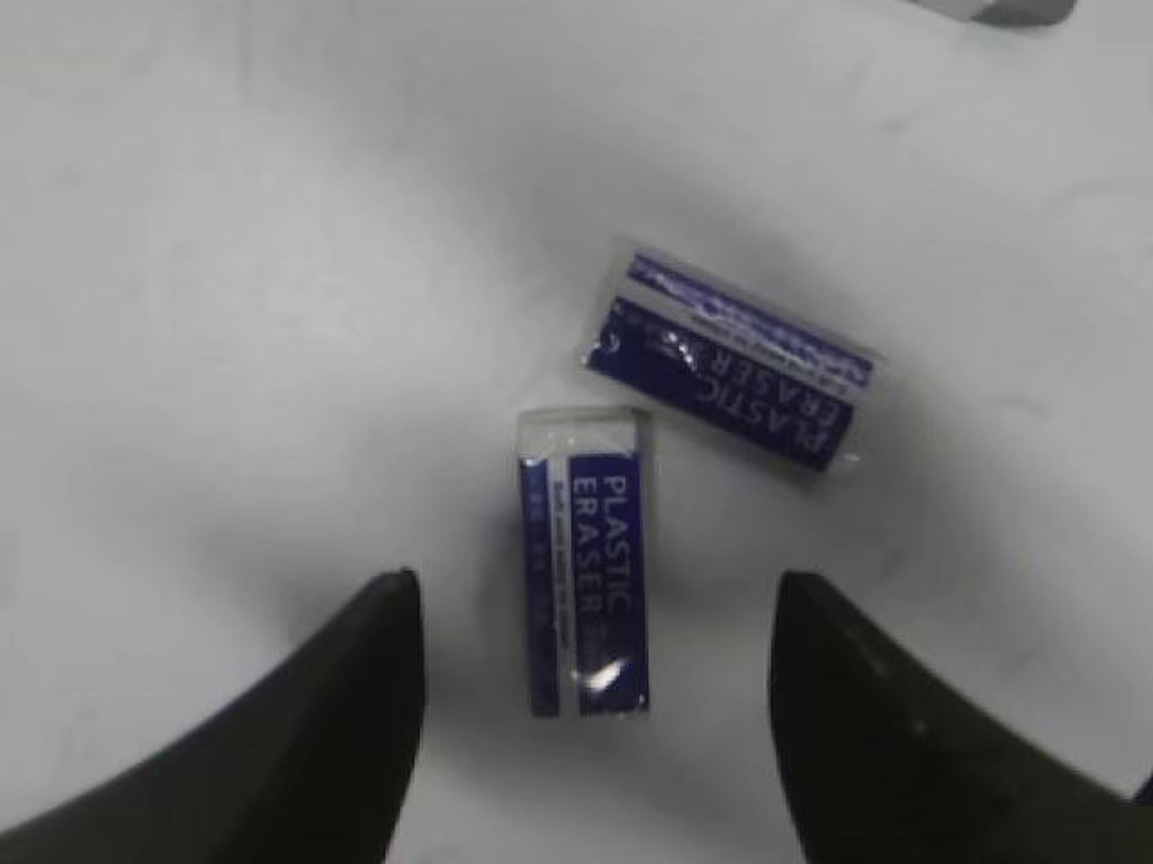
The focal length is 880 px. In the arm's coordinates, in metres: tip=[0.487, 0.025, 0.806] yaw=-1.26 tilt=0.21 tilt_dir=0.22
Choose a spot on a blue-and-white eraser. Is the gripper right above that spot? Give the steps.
Blue-and-white eraser: pixel (582, 467)
Going straight down, the gripper lands at: (591, 584)
Error right in the picture ≈ -0.001 m
Error up in the picture ≈ 0.020 m
Picture right, in the arm's axes = (cos(yaw), sin(yaw)) = (cos(-1.26), sin(-1.26)) = (0.306, -0.952)
Picture up, in the arm's axes = (-sin(yaw), cos(yaw)) = (0.952, 0.306)
Move = error right × picture right + error up × picture up = -0.001 × (0.306, -0.952) + 0.020 × (0.952, 0.306) = (0.019, 0.007) m
Target = tip + move = (0.487, 0.025) + (0.019, 0.007) = (0.506, 0.032) m
Length of the move = √(0.019² + 0.007²) = 0.02025 m
Lined up (within 0.02 m)? 0.02025 ≥ 0.02, so no
